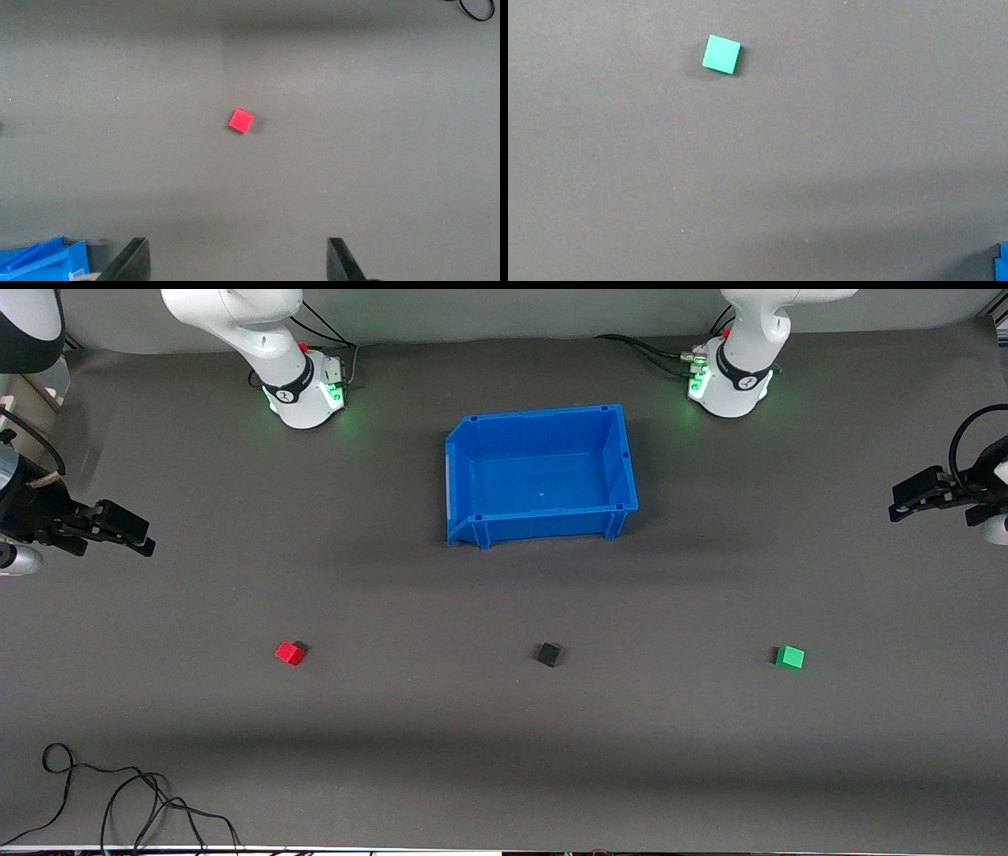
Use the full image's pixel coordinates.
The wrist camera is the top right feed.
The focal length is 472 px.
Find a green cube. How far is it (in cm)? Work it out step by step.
Position in the image: (722, 55)
Edges: (705, 50), (738, 59)
Size in pixels = √((738 − 705)² + (59 − 50)²) = 34 px
Actual size ≈ 3.9 cm
Depth = focal length × actual size / size in pixels = 472 × 3.9 / 34 = 54.1 cm
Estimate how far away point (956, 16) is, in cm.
55.0
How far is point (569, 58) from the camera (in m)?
0.564
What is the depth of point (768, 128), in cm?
57.6
